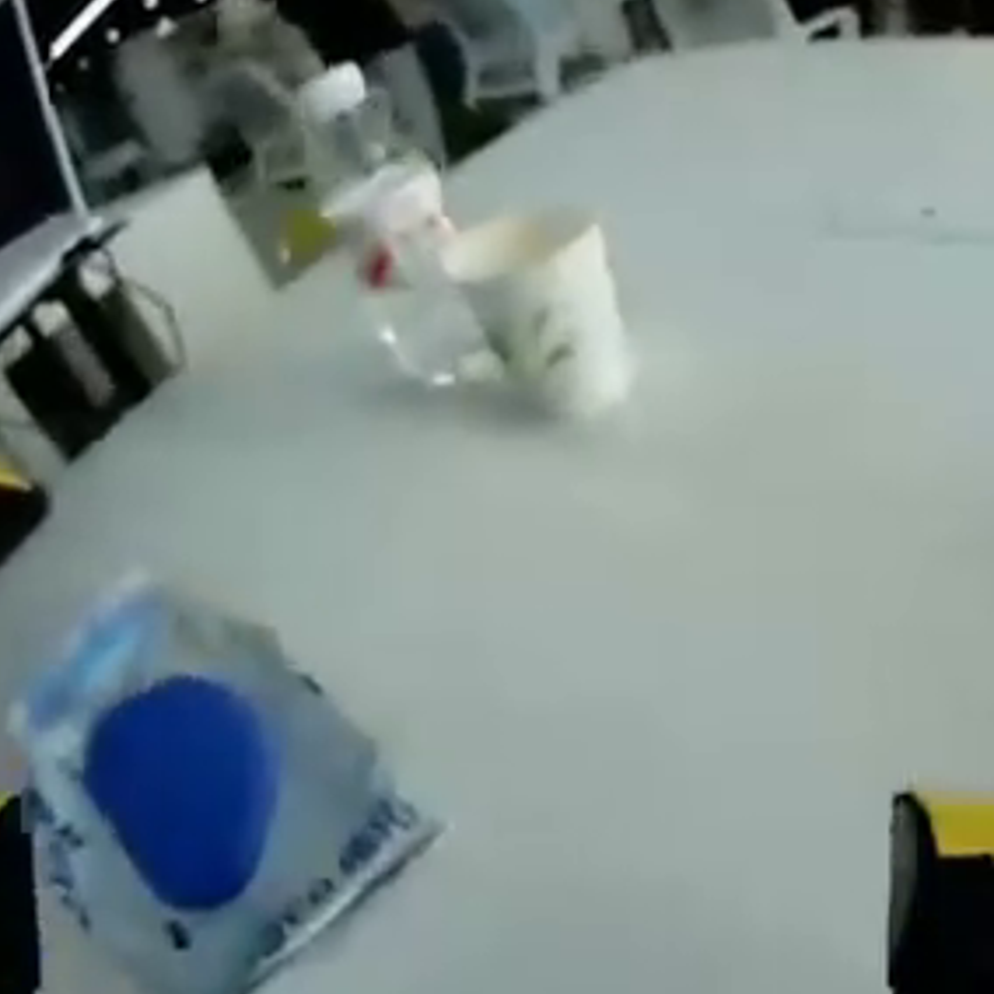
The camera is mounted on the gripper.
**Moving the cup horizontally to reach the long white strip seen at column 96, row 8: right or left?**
Left

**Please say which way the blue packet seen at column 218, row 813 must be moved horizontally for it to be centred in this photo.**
Right

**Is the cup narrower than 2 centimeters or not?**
No

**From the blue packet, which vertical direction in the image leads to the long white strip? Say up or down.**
Up

